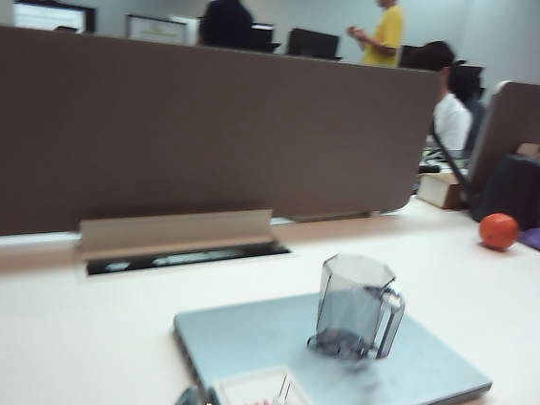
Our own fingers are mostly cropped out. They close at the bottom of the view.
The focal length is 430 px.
Looking down from my wrist, is the cup off to my left? Answer: no
What distance separates the cup from the camera? Answer: 19 inches
